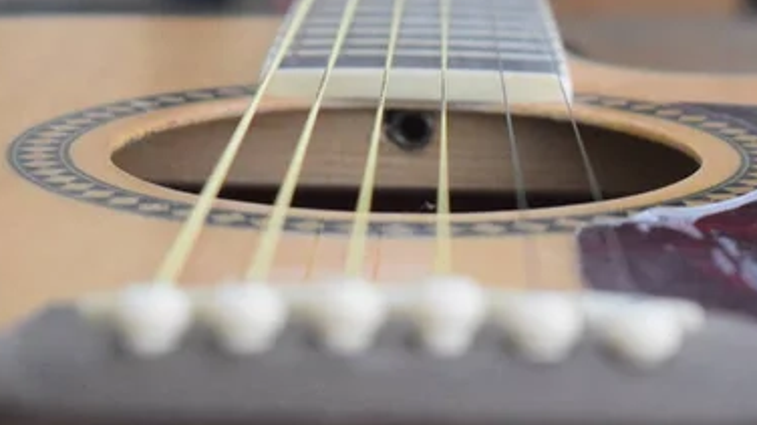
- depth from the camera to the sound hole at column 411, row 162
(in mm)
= 371
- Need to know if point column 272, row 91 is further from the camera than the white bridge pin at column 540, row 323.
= yes
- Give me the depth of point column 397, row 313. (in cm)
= 24.7
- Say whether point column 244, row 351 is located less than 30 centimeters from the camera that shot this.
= yes
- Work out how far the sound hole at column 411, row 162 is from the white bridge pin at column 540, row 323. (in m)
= 0.131
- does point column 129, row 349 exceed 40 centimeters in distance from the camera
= no
